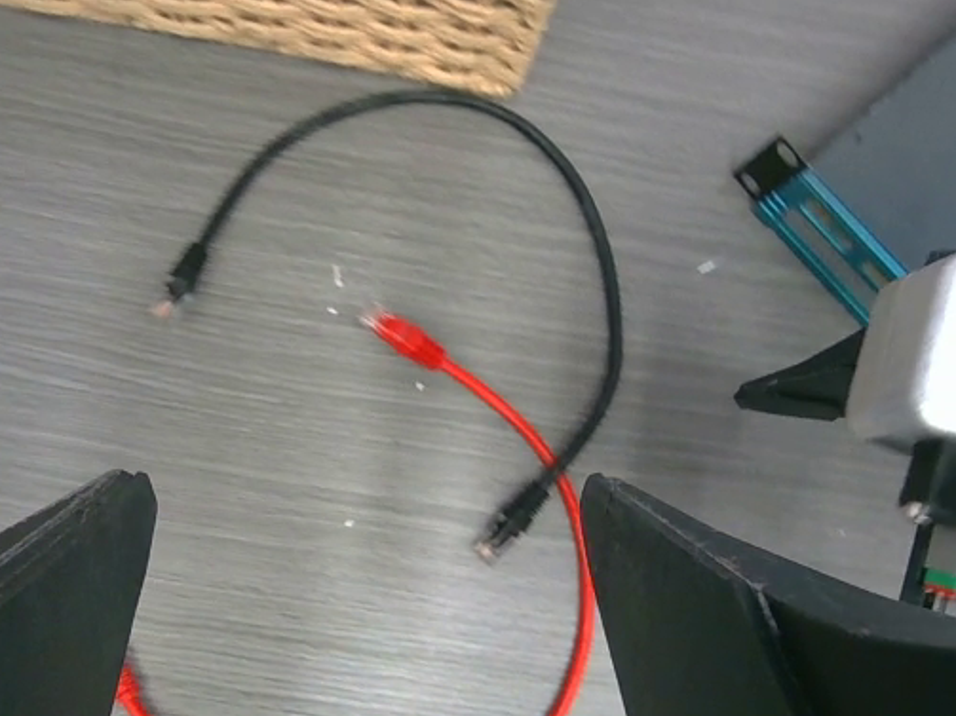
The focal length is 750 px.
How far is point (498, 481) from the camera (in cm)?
35.3
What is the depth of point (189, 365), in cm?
35.2
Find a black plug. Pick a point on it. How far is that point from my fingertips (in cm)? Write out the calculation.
Where the fingertips would meet: at (366, 490), depth ≈ 14.9 cm
Black plug: at (516, 517), depth ≈ 34.3 cm
Forward = object depth - fingertip depth = 34.3 - 14.9 = 19.4 cm
Right of the fingertips ≈ 6.4 cm
Down from the fingertips ≈ 3.6 cm
Total distance = √(forward² + right² + down²) = √(19.4² + 6.4² + 3.6²) = 20.7 cm
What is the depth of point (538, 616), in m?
0.344
